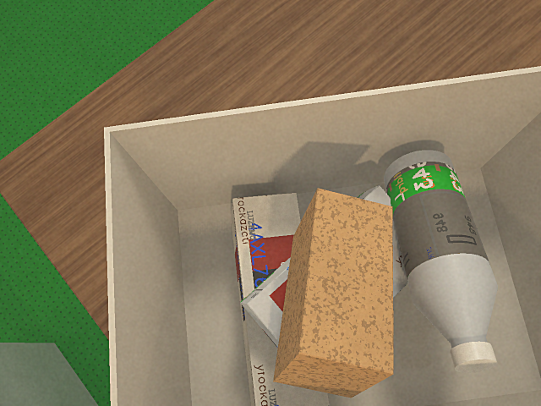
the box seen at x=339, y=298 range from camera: 30.3 cm
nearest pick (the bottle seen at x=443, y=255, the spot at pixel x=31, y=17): the bottle seen at x=443, y=255
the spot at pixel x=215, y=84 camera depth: 61.0 cm
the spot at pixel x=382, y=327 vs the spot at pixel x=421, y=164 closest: the spot at pixel x=382, y=327
